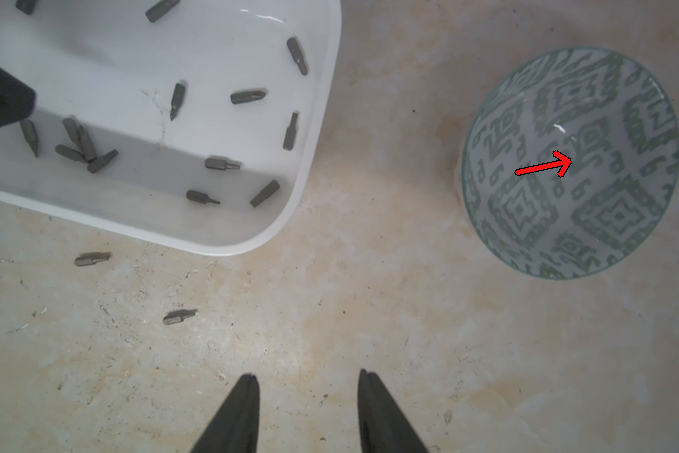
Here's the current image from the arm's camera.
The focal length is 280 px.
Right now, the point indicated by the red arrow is 22.1 cm from the gripper tips.
